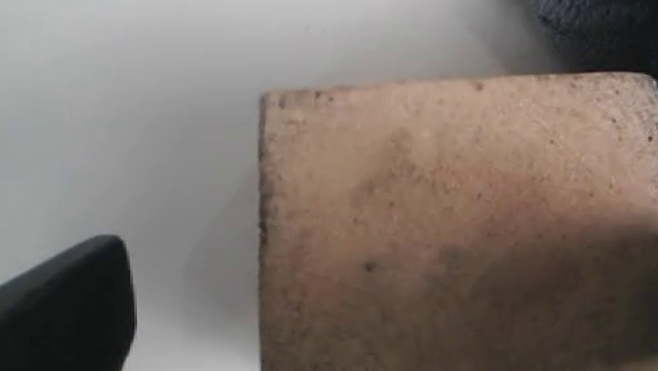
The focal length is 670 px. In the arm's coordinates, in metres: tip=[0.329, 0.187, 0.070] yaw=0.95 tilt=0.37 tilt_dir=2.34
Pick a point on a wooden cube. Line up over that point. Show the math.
Wooden cube: pixel (468, 269)
Where the gripper would land: (405, 321)
Offset right in the picture ≈ 0.012 m
Offset up in the picture ≈ 0.010 m
Picture right, in the arm's axes = (cos(yaw), sin(yaw)) = (cos(0.95), sin(0.95)) = (0.582, 0.813)
Picture up, in the arm's axes = (-sin(yaw), cos(yaw)) = (-0.813, 0.582)
Move = offset right × picture right + offset up × picture up = 0.012 × (0.582, 0.813) + 0.010 × (-0.813, 0.582) = (-0.001, 0.016) m
Goal = tip + move = (0.329, 0.187) + (-0.001, 0.016) = (0.328, 0.203) m
Distance to move = √((-0.001)² + 0.016²) = 0.016 m
Lined up to begin with (within 0.02 m)? 0.016 < 0.02, so yes
